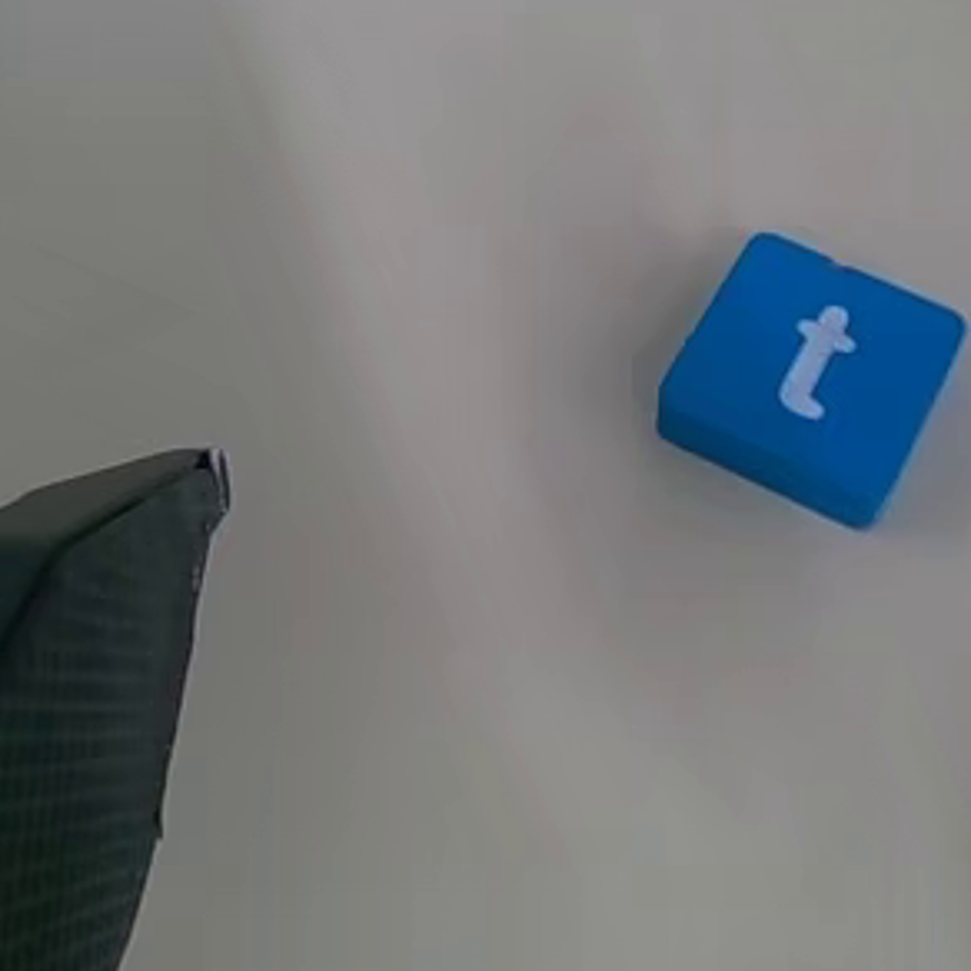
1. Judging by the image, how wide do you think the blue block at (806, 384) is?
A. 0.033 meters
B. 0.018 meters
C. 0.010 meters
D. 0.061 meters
A. 0.033 meters
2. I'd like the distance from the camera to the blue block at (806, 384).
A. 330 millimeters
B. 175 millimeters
B. 175 millimeters
